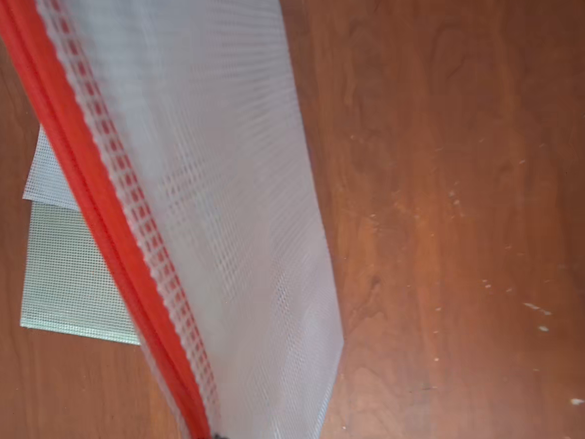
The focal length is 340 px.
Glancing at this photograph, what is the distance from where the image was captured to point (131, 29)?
80 mm

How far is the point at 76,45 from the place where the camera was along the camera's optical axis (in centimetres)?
6.6

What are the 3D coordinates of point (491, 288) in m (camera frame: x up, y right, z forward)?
(-0.058, 0.163, 0.326)

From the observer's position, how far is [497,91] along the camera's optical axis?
351 mm

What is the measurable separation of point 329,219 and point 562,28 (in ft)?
0.79

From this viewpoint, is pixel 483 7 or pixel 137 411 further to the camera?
pixel 483 7

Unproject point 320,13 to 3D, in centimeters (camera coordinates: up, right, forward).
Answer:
(18.7, 2.2, 36.4)

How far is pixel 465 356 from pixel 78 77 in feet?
1.13

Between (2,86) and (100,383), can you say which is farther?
(2,86)

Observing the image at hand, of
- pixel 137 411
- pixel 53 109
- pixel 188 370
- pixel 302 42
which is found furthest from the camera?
pixel 302 42

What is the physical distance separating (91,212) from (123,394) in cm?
32.4

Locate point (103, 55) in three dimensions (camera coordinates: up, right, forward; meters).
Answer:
(0.035, -0.043, 0.071)

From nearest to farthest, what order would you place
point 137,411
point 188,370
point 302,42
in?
point 188,370 < point 137,411 < point 302,42

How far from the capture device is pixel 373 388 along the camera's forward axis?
12.31 inches

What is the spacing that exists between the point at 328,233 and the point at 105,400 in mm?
282

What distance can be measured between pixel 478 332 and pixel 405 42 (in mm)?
252

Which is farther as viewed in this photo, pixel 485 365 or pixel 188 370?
pixel 485 365

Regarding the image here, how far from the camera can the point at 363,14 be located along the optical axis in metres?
0.36

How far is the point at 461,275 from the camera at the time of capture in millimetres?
328

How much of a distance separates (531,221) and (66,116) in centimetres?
36.4

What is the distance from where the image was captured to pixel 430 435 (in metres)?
0.31

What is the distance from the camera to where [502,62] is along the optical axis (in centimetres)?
35.5

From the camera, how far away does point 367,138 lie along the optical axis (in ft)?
1.13
